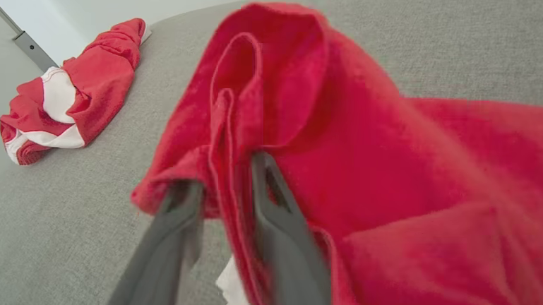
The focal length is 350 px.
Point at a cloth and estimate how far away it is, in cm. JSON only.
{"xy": [73, 118], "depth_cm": 31.5}
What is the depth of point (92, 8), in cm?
88.5
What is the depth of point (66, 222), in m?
0.268
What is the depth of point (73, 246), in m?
0.243
